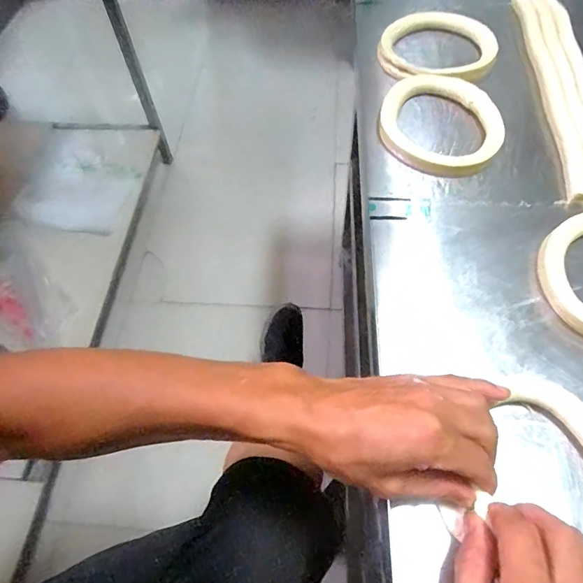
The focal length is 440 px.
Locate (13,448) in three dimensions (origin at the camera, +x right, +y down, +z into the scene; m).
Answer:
(-0.193, 0.109, 0.309)

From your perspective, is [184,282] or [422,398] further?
[184,282]

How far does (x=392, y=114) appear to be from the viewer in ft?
1.77

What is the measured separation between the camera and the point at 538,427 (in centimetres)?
34.3

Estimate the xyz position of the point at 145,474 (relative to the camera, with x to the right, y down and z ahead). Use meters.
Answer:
(-0.354, 0.444, 1.076)

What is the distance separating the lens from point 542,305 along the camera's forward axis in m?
0.40

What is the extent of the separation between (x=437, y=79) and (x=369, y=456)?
479 millimetres

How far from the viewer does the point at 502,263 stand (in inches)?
16.72

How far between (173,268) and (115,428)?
1.30 meters

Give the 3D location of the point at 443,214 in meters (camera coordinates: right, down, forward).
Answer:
(0.157, -0.079, 0.460)

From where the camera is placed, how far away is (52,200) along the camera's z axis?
143.9 centimetres

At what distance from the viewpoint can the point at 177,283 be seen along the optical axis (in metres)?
1.55

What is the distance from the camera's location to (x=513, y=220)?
45.5 cm

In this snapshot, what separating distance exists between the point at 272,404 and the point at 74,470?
0.96 metres

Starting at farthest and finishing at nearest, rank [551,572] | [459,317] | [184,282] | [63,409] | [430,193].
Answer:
[184,282] > [430,193] > [459,317] > [63,409] > [551,572]

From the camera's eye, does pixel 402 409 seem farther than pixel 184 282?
No

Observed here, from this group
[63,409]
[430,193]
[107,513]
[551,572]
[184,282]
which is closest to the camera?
[551,572]

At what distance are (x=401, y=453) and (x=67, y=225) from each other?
53.36 inches

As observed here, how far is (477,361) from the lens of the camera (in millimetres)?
368

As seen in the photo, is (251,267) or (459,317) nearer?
(459,317)

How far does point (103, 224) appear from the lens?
1329 mm

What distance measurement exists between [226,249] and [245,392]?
4.438ft

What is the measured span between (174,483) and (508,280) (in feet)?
3.12
